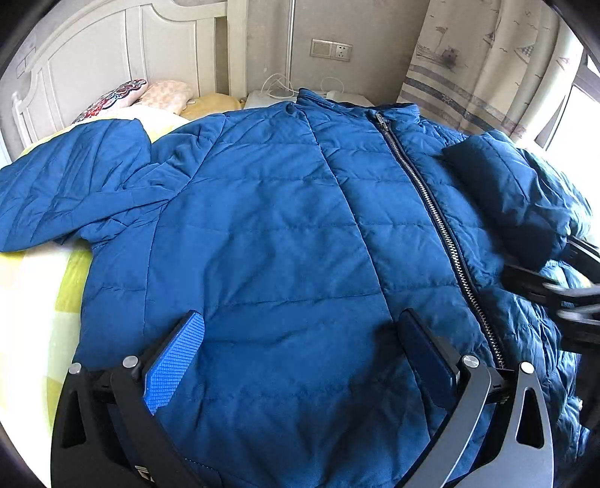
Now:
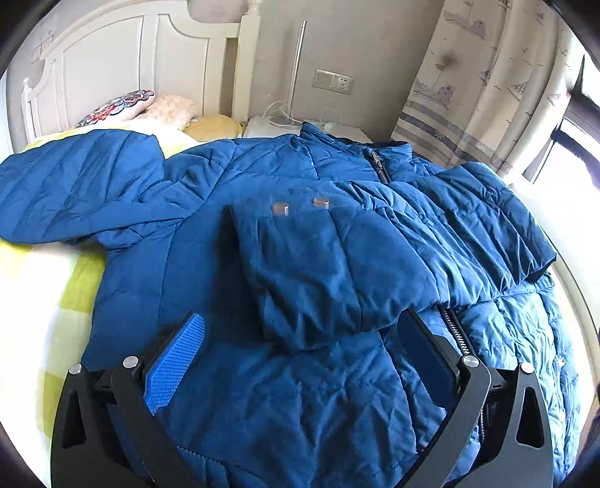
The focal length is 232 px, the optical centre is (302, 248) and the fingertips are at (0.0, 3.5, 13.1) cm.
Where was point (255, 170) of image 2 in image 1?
[246, 141]
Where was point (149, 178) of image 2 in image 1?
[133, 163]
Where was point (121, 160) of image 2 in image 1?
[103, 150]
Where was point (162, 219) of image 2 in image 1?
[145, 204]
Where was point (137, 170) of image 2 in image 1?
[118, 157]
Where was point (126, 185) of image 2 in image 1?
[108, 174]
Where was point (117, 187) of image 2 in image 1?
[100, 178]
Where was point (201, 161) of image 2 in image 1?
[188, 138]
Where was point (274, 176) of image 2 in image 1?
[267, 144]
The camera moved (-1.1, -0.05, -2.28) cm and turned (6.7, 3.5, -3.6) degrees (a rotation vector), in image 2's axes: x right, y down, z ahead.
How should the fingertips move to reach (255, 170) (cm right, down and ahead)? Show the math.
Same point in image 1: (246, 141)
Lens distortion: too large to triangulate
Depth ≈ 23.8 cm
Right of the camera ≈ -5.1 cm
Down from the camera ≈ -8.4 cm
Offset = (right, down, depth) - fingertips = (-5.1, -8.4, 23.8) - (0.0, 3.5, 13.1) = (-5.1, -11.9, 10.7) cm
If I closed now, would that point be between the fingertips? no
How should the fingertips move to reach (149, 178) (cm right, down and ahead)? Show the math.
Same point in image 1: (133, 163)
Lens distortion: too large to triangulate
Depth ≈ 17.3 cm
Right of the camera ≈ -14.1 cm
Down from the camera ≈ -6.4 cm
Offset = (right, down, depth) - fingertips = (-14.1, -6.4, 17.3) - (0.0, 3.5, 13.1) = (-14.1, -9.9, 4.2) cm
If I closed now, would that point be between the fingertips? no
